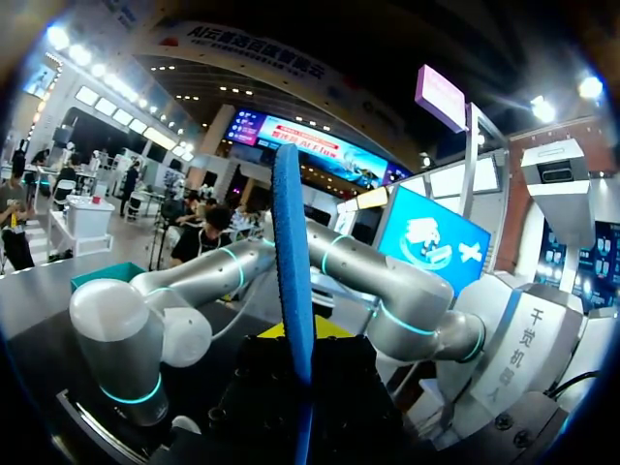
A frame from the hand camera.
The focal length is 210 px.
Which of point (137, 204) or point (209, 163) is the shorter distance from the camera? Should be point (137, 204).
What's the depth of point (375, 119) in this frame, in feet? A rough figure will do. Estimated at 16 ft.
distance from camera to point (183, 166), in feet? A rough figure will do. 19 ft from the camera.
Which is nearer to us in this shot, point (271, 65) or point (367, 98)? Point (271, 65) sits closer.
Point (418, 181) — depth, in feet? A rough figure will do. Looks like 13 ft.
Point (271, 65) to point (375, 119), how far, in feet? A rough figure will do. I get 11 ft.
